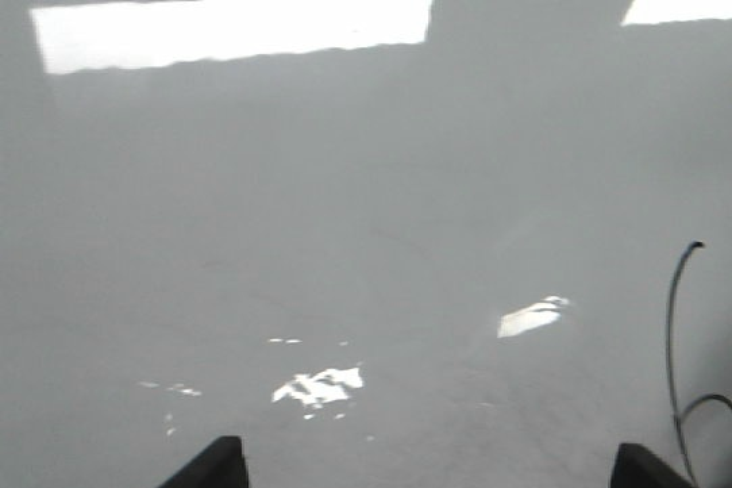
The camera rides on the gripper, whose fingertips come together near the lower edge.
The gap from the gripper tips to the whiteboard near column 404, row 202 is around 13cm.
